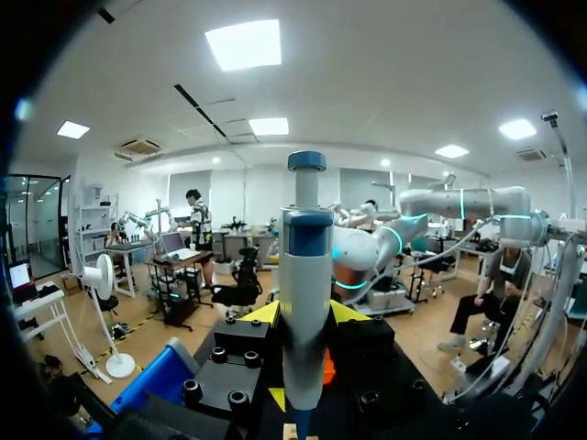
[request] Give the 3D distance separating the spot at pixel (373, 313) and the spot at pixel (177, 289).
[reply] 8 ft
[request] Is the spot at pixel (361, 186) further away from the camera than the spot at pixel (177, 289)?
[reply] yep
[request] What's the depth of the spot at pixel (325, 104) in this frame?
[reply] 7 ft
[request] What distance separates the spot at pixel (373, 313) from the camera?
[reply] 7 ft
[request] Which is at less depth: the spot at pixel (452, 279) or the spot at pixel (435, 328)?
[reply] the spot at pixel (435, 328)
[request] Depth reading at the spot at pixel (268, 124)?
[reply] 9 ft
